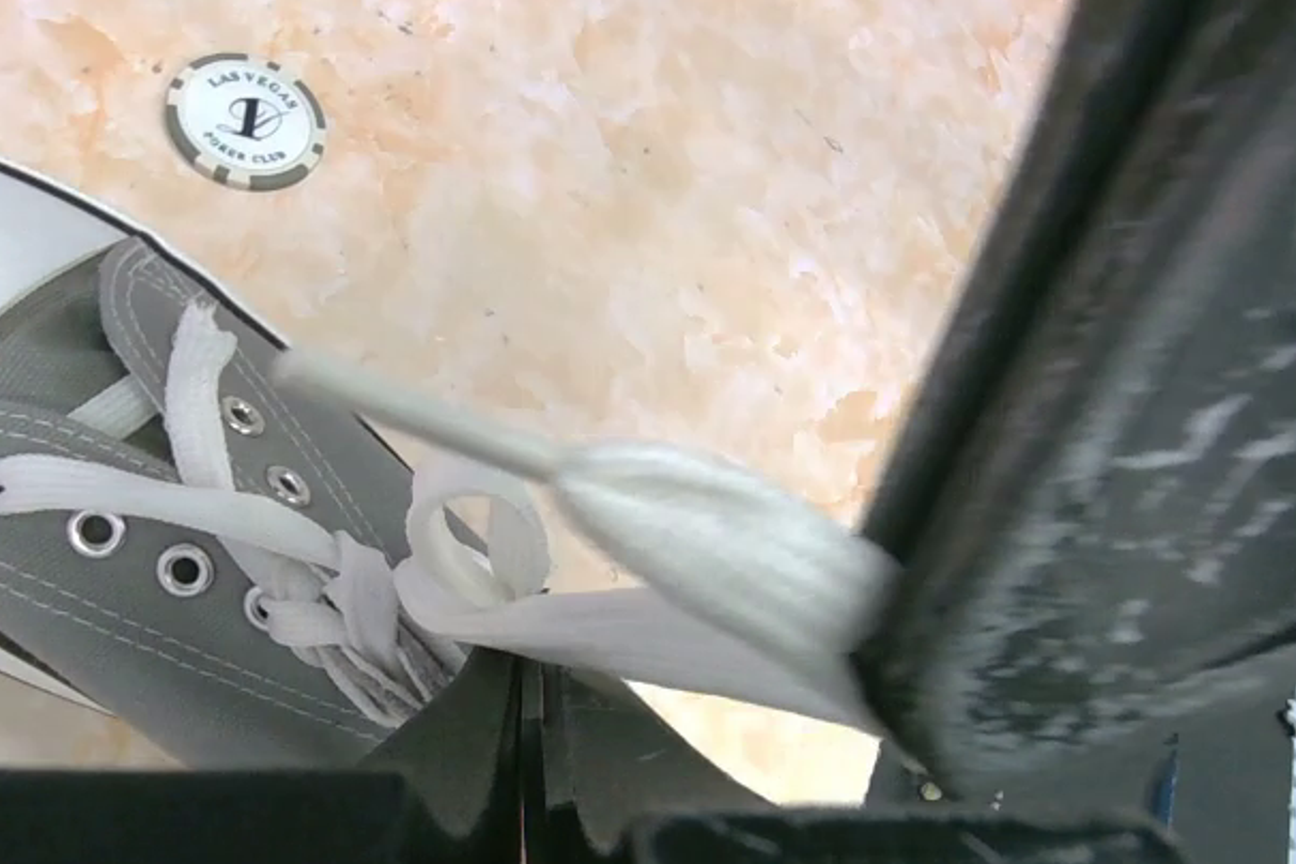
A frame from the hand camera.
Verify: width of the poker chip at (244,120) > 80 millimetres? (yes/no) No
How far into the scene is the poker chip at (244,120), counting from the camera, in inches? Around 9.4 inches
